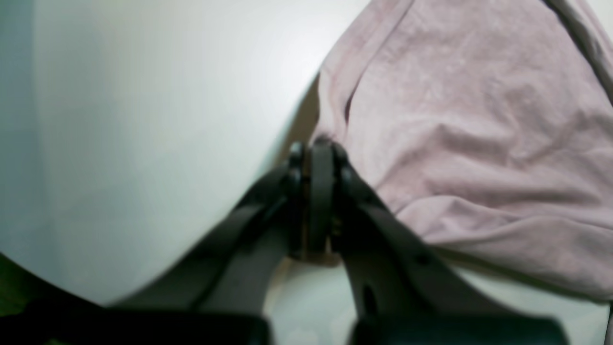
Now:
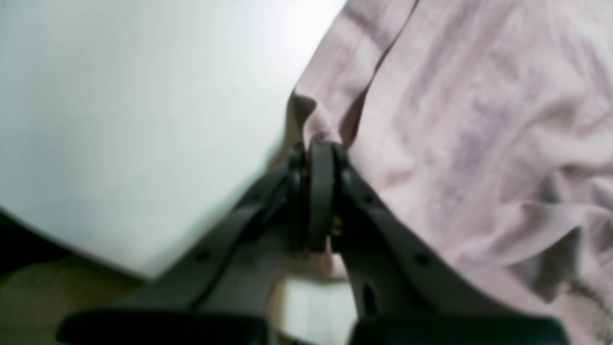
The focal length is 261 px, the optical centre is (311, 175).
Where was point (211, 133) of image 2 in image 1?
hidden
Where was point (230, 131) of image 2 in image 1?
hidden
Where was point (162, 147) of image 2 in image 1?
hidden
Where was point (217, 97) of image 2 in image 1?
hidden
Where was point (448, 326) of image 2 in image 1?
on the gripper
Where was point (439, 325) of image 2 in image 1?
on the gripper
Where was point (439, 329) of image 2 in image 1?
on the gripper
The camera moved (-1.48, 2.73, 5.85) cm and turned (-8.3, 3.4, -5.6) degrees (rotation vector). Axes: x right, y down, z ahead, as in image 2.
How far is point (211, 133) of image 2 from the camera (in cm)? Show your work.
Same point in image 1: hidden, so can't triangulate
Estimated depth ≈ 12.4 cm
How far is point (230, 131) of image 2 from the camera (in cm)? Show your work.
Same point in image 1: hidden, so can't triangulate
Estimated depth ≈ 12.6 cm
